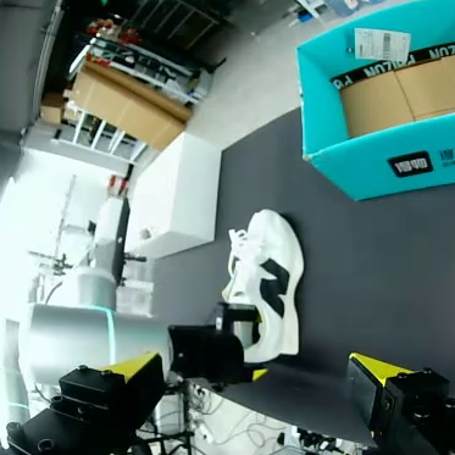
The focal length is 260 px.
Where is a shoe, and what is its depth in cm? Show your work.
Pixel: (267, 259)
Edge pixels: (229, 284), (296, 288)
Size in the image = sqrt((296 - 229)**2 + (288 - 284)**2) = 67 px
Real size ~ 12.1 cm
Distance = focal length * real size / size in the image = 260 * 12.1 / 67 = 47.0 cm
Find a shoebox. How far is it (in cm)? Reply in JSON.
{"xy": [432, 92], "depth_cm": 30.5}
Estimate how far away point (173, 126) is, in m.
3.01
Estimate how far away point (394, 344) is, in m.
0.33
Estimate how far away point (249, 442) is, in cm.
143.8
